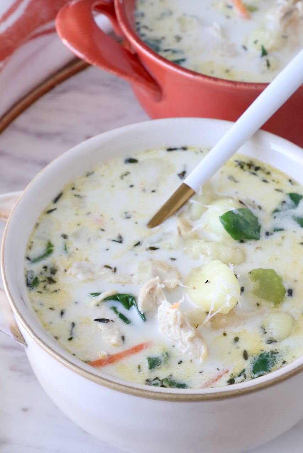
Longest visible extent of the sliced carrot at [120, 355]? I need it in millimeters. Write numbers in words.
twenty-six millimetres

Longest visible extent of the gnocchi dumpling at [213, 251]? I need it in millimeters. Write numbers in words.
twenty-seven millimetres

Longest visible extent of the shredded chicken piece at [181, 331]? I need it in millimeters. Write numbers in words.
twenty-eight millimetres

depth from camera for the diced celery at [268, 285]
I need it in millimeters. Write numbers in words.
three hundred sixty-five millimetres

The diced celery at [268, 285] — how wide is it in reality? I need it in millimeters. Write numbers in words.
thirteen millimetres

